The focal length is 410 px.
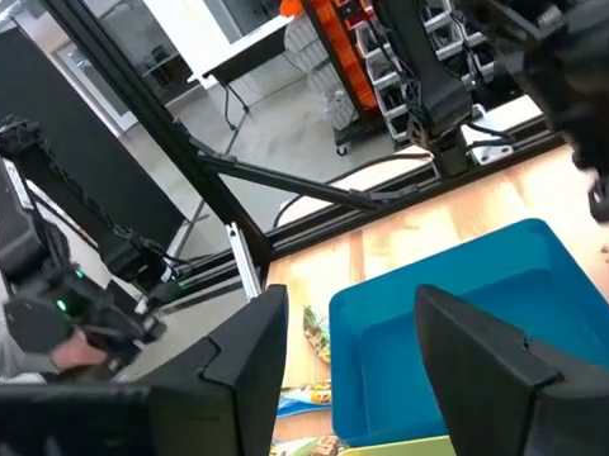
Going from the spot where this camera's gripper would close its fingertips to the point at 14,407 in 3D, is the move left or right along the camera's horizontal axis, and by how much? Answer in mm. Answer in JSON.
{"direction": "left", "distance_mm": 37}

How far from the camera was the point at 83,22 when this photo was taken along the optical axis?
530 mm

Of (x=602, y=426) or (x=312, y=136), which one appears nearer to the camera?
(x=602, y=426)

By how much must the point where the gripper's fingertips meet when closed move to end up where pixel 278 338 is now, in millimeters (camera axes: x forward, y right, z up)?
(-21, -18, -4)

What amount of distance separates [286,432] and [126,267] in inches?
17.66

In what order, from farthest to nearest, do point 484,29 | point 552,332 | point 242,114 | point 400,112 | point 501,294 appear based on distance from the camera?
point 242,114 > point 400,112 > point 501,294 > point 552,332 > point 484,29

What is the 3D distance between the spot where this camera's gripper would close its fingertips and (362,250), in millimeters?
544

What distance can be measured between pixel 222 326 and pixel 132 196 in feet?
10.27

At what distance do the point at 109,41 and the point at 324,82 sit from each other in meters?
2.39

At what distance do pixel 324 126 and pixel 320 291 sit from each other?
114.65 inches

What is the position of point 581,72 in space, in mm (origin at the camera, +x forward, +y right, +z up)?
(290, 200, 112)

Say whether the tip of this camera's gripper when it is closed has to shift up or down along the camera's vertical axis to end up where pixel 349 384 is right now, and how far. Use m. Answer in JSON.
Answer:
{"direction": "down", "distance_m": 0.148}

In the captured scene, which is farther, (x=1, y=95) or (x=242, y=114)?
(x=242, y=114)

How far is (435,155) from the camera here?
0.62 m

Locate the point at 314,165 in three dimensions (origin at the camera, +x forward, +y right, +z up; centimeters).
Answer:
(291.0, 7.0, 44.4)

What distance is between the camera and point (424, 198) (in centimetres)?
65.3

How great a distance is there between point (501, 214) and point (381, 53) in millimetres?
1758

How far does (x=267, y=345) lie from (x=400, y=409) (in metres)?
0.40

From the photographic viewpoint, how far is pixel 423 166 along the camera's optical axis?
2.272ft

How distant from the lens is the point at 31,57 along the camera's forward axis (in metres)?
2.64

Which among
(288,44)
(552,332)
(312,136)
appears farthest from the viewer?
(312,136)

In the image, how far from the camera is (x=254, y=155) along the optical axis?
373.6cm

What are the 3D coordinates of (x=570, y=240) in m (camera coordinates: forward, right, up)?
(0.463, 0.307, -0.014)

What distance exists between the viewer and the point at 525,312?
42.7cm

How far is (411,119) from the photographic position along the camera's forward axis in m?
0.60

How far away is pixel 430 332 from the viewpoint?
94 mm

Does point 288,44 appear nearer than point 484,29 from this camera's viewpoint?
No
